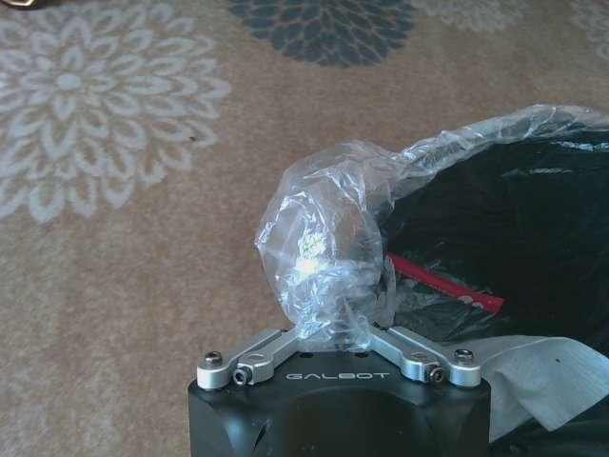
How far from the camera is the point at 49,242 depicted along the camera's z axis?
449mm

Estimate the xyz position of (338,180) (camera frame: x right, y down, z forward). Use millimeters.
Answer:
(13, -21, 150)

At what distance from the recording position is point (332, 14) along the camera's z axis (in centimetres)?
70.1

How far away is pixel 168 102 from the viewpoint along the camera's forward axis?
1.832 ft

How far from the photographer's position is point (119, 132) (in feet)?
1.720

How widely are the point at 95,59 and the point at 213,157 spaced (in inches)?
9.64

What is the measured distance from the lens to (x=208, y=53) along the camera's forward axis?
1.999ft

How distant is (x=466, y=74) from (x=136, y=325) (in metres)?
0.699

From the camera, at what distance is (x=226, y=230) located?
0.497 m

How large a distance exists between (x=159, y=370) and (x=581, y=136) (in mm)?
431

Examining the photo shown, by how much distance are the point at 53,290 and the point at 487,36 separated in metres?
0.876

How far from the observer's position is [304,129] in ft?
1.919

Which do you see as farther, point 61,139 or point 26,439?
point 61,139

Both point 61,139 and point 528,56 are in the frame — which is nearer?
point 61,139

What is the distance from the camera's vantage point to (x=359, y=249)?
144 millimetres

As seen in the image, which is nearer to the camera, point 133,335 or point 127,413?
point 127,413

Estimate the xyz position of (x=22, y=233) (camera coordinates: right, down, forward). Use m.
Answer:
(-0.341, 0.000, 0.447)

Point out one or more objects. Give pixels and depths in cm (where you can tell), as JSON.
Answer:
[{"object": "red strip", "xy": [442, 282]}, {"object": "translucent liner", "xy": [324, 248], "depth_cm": 14.3}]
